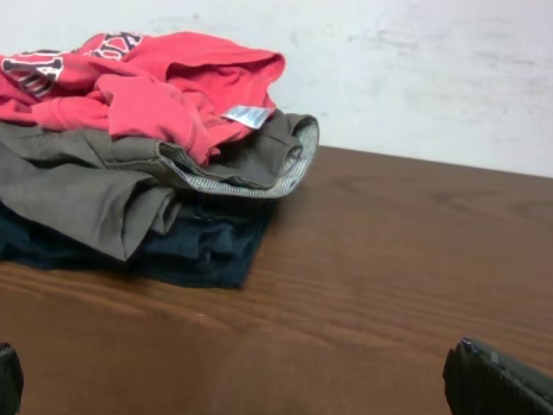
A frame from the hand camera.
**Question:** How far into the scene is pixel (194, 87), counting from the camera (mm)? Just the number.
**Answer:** 390

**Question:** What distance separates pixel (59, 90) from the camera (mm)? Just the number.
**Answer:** 314

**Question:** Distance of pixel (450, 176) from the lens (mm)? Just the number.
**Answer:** 593

